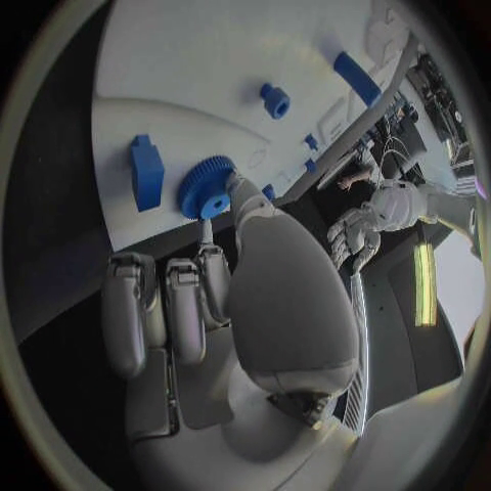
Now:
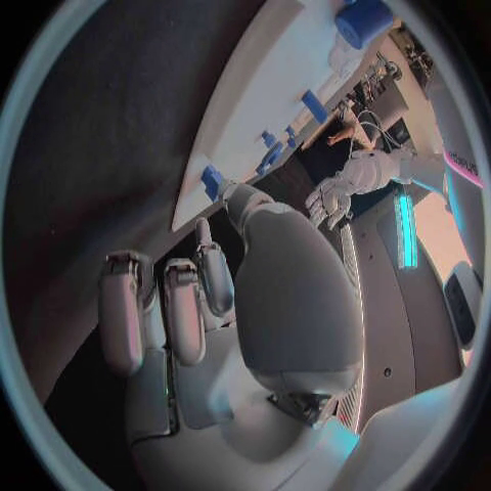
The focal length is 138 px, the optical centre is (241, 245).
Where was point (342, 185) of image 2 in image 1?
[370, 218]
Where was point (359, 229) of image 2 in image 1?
[370, 278]
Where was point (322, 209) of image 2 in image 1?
[345, 246]
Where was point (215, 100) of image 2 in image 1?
moved
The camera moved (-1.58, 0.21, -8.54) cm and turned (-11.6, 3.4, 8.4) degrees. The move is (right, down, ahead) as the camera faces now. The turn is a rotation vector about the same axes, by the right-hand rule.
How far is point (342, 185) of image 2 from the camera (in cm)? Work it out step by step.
In image 1: (370, 218)
Lens distortion: too large to triangulate
Depth ≈ 31.3 cm
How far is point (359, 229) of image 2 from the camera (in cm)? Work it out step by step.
In image 1: (370, 278)
Lens distortion: too large to triangulate
Depth ≈ 227.2 cm
